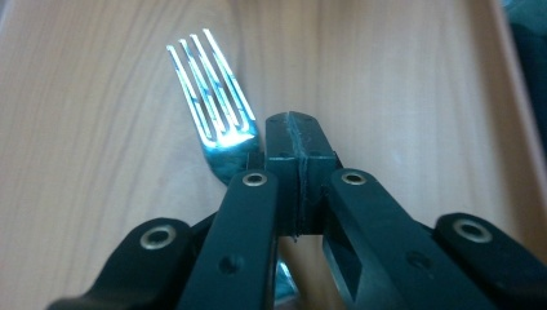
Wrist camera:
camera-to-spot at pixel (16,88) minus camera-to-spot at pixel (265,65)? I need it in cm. 2.6 centimetres
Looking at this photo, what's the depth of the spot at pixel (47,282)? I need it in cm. 11.2 centimetres
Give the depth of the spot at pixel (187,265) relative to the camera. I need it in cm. 5.9 centimetres
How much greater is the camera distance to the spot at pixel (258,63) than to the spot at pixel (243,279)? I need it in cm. 7.7 centimetres
